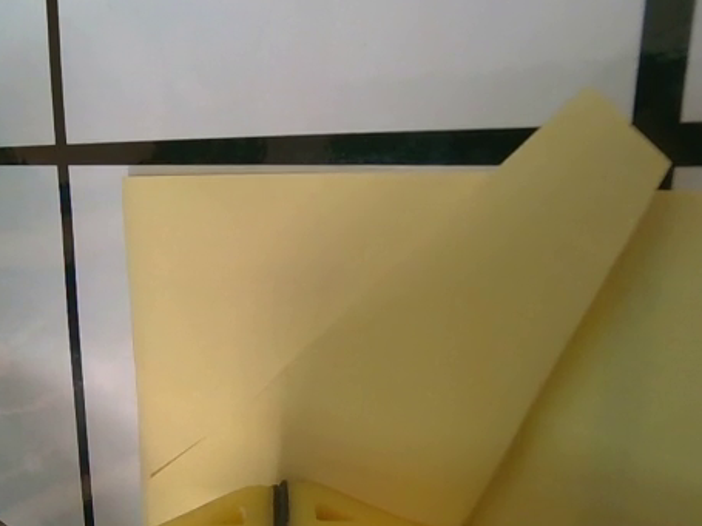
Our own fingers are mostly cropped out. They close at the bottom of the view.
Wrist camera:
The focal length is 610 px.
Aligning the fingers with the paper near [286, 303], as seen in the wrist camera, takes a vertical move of 32 mm up.
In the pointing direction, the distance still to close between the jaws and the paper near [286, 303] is 10 mm.
